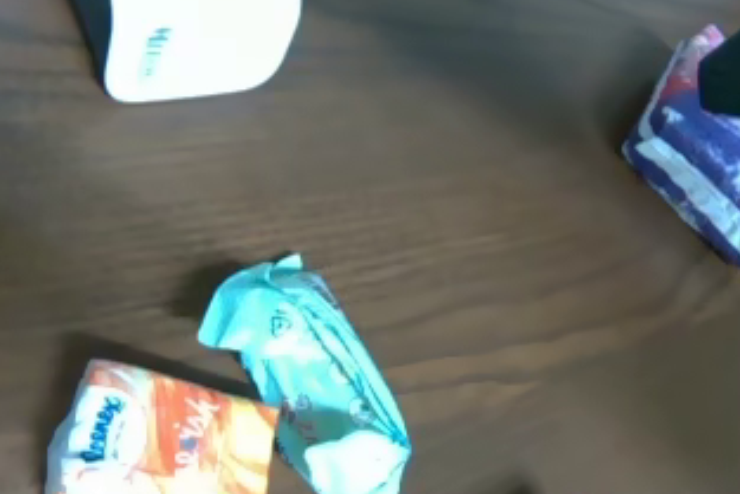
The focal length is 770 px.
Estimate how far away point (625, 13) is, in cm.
59.9
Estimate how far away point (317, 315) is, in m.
0.31
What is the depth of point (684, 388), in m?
0.48
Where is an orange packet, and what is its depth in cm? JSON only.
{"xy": [159, 455], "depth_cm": 26.9}
